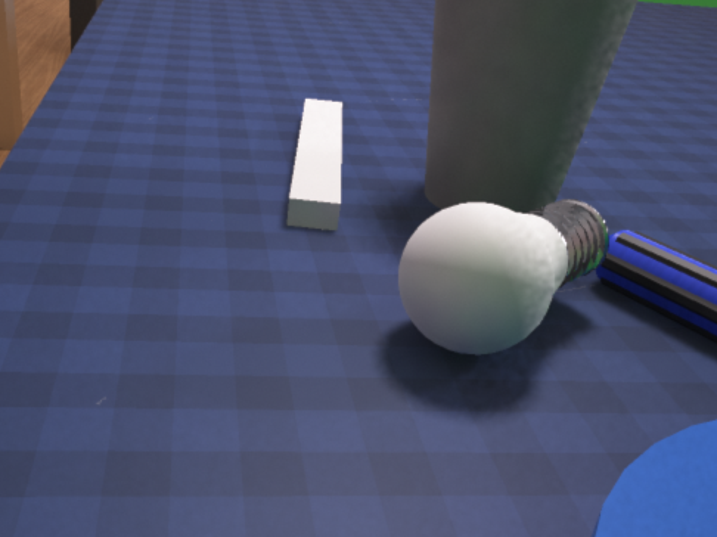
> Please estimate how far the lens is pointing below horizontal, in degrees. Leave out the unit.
27
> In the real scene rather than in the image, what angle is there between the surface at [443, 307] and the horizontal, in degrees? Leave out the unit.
89
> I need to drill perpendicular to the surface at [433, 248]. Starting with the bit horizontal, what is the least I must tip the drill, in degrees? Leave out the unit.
35
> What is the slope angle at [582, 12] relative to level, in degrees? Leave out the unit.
83
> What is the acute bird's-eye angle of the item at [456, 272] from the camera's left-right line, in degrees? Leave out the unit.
46
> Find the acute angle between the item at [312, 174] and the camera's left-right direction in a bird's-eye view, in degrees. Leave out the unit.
89
